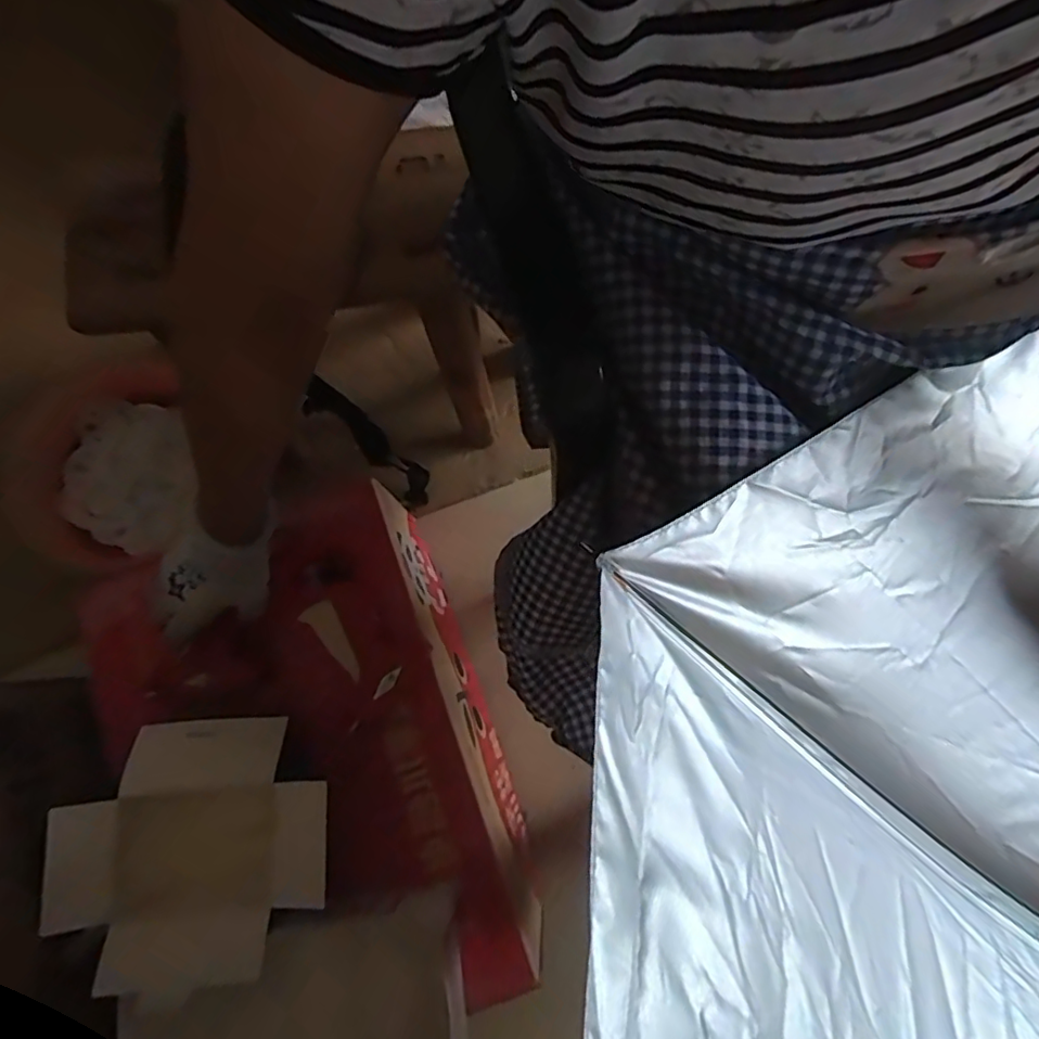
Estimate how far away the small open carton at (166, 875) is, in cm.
49.0
